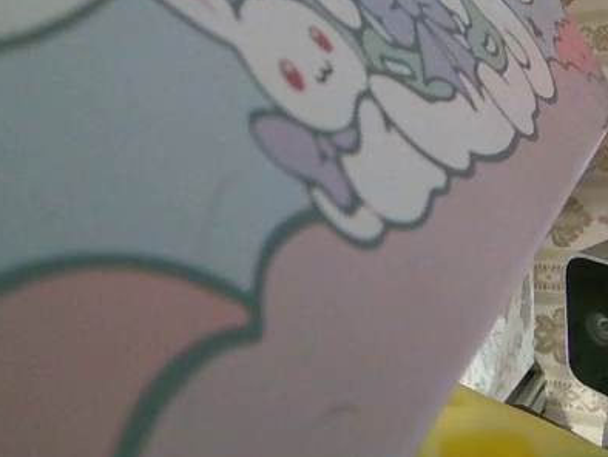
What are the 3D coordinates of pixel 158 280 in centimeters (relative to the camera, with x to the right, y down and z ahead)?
(-1.0, 0.3, 4.1)

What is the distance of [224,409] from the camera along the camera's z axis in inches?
1.64

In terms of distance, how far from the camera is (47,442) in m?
0.035

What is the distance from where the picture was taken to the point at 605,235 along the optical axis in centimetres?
67.3

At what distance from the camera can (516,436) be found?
70 mm

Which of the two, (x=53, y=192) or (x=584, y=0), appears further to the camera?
(x=584, y=0)

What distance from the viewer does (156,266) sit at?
0.041 m

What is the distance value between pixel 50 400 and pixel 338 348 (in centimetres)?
2.1

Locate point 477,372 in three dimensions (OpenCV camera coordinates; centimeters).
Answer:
(13.9, 11.5, 48.0)

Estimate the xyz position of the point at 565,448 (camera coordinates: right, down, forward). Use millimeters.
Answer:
(29, 24, 67)

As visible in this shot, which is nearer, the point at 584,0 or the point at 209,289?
the point at 209,289

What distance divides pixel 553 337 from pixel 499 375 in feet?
0.703

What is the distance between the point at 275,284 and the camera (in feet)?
0.150

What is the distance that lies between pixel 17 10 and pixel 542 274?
0.744 meters

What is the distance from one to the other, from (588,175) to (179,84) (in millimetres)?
722

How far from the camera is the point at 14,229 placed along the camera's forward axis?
37 mm

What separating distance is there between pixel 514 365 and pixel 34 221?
61.5cm

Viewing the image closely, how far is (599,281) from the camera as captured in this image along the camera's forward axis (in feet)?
0.521

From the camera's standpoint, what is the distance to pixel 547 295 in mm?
713
